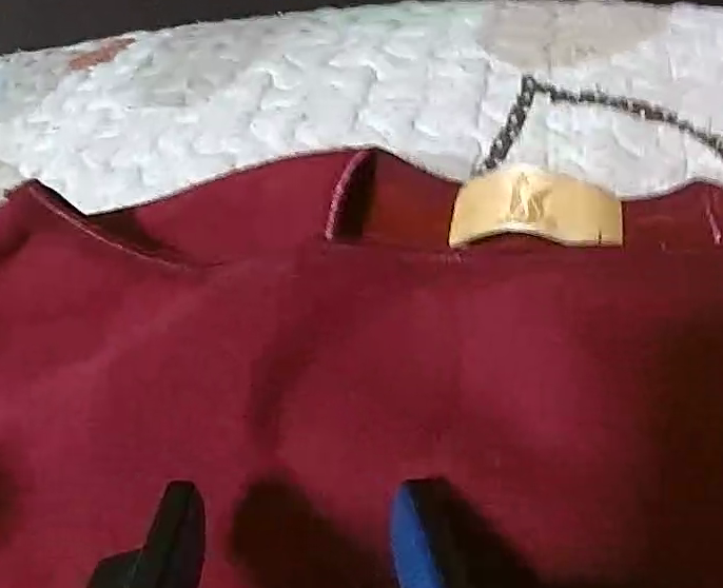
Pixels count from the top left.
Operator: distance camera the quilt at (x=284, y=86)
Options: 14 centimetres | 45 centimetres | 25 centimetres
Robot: 25 centimetres
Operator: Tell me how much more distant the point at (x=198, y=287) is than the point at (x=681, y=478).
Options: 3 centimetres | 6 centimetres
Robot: 6 centimetres
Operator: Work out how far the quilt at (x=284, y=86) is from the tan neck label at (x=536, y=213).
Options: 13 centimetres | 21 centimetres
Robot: 13 centimetres
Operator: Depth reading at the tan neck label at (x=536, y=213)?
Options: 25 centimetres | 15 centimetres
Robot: 15 centimetres
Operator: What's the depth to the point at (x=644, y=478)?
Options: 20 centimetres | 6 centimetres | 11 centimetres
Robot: 11 centimetres
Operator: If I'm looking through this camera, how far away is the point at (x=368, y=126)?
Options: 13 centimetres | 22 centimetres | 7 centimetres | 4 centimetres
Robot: 22 centimetres
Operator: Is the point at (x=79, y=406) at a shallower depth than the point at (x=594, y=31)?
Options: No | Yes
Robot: Yes
